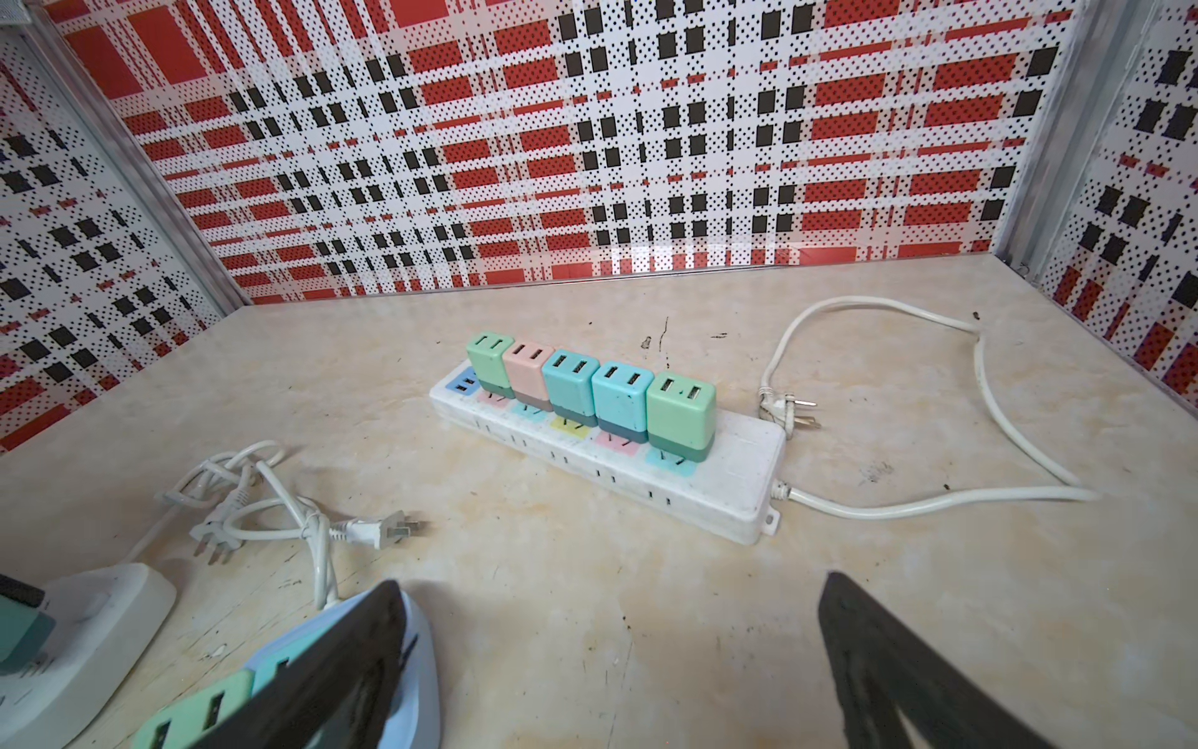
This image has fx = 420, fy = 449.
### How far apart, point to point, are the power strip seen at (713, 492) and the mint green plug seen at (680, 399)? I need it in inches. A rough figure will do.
about 2 inches

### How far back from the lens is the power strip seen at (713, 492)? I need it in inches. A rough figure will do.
about 10 inches

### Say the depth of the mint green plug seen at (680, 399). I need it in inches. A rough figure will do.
about 10 inches

